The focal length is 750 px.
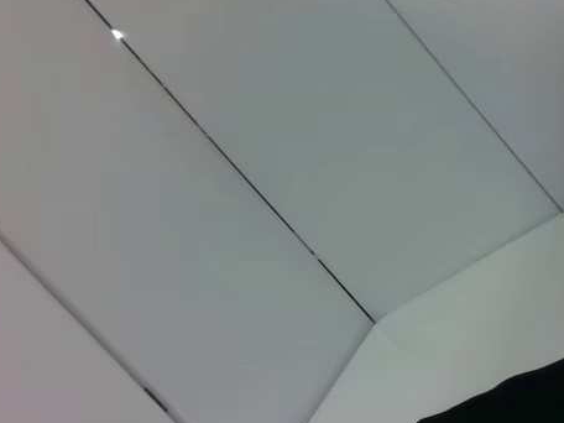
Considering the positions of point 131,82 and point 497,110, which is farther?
point 131,82

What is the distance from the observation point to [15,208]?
973 mm

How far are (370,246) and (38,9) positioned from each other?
1.983 ft

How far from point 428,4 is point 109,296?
554mm

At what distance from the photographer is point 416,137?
3.424ft

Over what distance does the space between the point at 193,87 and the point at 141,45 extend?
100mm

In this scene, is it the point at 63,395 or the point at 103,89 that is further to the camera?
the point at 103,89

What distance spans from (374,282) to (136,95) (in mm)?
477

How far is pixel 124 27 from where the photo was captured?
3.848 ft

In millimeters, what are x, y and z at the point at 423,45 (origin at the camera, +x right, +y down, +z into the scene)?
(184, -216, 970)

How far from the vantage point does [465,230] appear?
108.4cm

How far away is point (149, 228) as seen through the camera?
1079 millimetres

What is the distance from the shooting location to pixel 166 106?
1191mm

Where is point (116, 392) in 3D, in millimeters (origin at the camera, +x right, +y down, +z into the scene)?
(-205, 226, 943)

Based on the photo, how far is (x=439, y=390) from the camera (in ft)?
2.685

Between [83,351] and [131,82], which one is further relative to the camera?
[131,82]

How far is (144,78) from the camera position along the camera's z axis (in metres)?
1.187

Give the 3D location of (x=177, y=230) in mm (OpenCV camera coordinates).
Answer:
(-153, 28, 1108)

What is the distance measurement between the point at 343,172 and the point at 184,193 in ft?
0.794

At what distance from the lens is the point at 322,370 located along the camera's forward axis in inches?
45.42

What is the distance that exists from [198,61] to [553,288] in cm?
62.5
